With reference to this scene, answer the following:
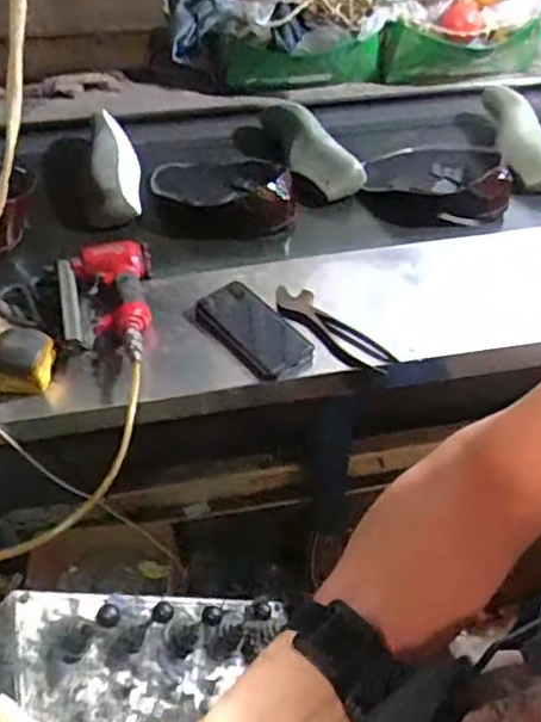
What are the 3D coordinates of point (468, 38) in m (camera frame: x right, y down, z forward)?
(0.361, -0.583, 1.266)

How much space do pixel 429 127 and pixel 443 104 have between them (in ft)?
0.214

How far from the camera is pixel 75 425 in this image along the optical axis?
2.907 ft

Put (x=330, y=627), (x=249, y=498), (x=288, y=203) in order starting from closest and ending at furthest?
1. (x=330, y=627)
2. (x=288, y=203)
3. (x=249, y=498)

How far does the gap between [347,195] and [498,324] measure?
0.328 meters

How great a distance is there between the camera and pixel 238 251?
3.718 ft

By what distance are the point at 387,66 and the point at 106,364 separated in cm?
78.3

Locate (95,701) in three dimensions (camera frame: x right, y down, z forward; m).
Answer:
(-0.169, 0.328, 0.662)

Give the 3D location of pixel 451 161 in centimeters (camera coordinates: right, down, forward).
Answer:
(30.6, -33.6, 117.3)

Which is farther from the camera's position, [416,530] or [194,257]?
[194,257]

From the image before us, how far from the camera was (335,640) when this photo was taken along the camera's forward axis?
0.377 meters

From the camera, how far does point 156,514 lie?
147.7cm

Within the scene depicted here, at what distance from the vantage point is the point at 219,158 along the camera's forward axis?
1.226 metres

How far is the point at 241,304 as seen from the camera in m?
0.978

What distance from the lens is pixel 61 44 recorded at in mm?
799

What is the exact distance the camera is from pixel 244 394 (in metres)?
0.923

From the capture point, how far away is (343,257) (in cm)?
104.7

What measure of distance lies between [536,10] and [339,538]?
3.680ft

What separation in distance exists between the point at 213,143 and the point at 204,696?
3.003ft

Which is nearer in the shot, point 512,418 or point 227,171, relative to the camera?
point 512,418

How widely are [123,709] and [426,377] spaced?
1.768ft

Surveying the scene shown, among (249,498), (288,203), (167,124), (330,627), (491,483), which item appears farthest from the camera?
(249,498)

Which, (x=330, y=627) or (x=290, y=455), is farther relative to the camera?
(x=290, y=455)
